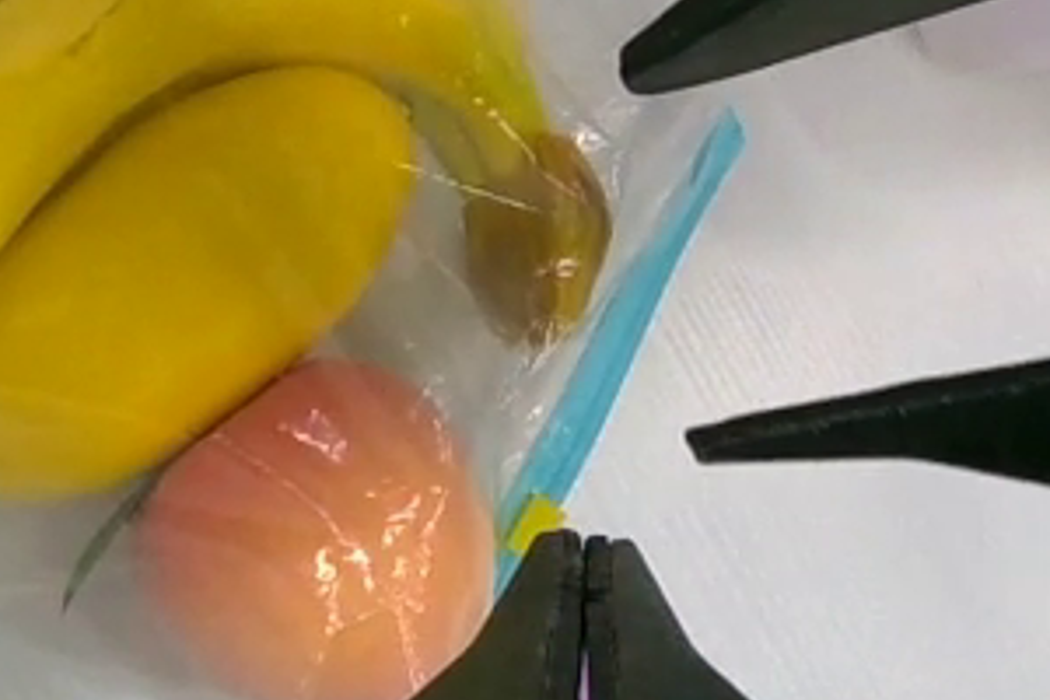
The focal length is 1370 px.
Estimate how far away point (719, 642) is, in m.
0.372
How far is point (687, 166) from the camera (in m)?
0.383
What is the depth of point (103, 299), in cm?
25.8
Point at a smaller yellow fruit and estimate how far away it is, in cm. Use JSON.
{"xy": [229, 225], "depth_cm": 26.7}
